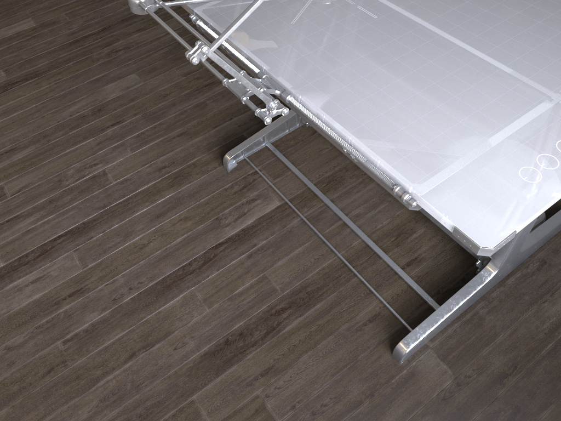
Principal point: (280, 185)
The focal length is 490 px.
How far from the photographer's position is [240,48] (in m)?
1.30

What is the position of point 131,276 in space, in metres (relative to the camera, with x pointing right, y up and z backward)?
(-0.55, -0.34, -1.79)

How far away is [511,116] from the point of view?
1.07 metres

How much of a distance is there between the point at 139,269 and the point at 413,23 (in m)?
1.27

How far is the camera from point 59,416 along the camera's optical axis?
150 cm

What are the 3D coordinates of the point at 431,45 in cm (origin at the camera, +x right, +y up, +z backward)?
(39, 36, -126)

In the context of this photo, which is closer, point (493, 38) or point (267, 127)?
point (493, 38)

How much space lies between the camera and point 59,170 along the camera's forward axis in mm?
2171

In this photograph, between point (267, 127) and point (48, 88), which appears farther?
point (48, 88)

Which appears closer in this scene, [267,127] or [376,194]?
[376,194]

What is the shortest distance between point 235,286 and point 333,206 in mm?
490

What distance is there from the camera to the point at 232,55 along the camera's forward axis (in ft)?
4.51

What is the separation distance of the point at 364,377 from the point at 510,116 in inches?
35.1

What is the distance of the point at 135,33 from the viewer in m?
2.84

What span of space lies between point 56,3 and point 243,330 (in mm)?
2606

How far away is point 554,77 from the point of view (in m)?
1.14

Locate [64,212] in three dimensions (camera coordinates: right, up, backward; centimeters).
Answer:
(-89, -12, -201)

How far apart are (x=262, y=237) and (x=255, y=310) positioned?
297 millimetres

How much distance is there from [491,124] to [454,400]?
86 centimetres

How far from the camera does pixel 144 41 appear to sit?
9.09ft

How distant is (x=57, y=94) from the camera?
99.6 inches

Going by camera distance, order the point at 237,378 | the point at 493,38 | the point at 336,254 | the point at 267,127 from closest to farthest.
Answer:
the point at 493,38 → the point at 237,378 → the point at 336,254 → the point at 267,127

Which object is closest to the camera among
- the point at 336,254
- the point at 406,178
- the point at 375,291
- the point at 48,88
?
the point at 406,178
